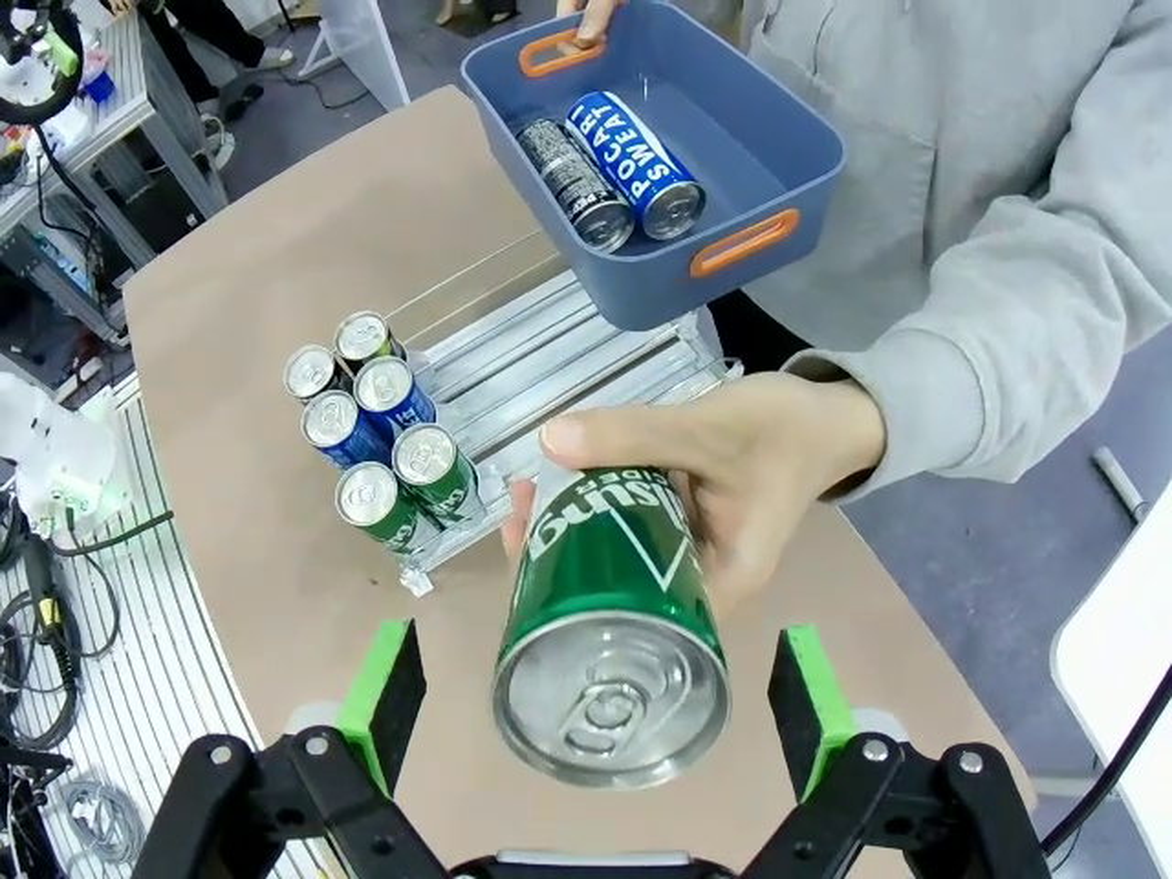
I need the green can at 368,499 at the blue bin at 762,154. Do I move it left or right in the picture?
right
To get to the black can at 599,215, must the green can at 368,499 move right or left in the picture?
right
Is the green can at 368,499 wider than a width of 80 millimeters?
No
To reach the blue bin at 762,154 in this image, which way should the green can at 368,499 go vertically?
up
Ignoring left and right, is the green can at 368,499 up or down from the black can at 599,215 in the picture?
down
